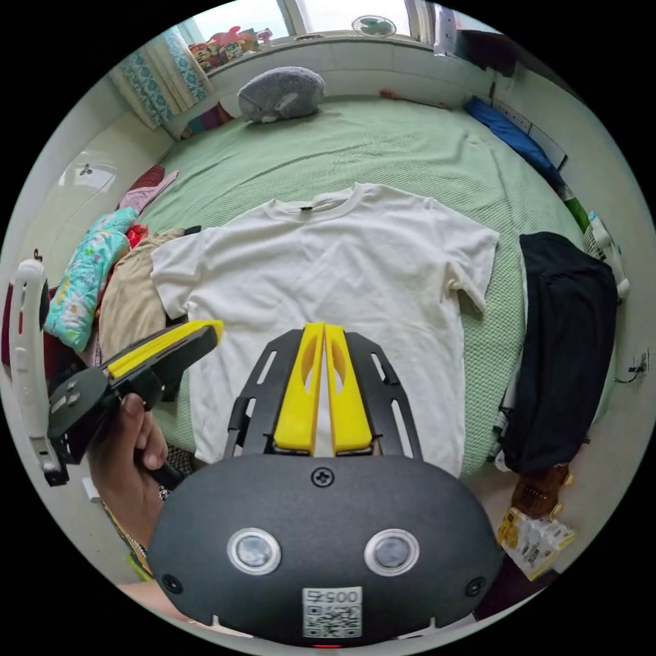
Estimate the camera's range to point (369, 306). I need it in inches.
10.4 inches
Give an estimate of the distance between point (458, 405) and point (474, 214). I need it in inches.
14.0 inches
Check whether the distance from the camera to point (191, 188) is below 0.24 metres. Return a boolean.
False
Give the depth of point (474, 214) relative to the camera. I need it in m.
0.271 metres
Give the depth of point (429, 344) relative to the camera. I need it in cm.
23.6 centimetres
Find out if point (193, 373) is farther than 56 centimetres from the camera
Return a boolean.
False
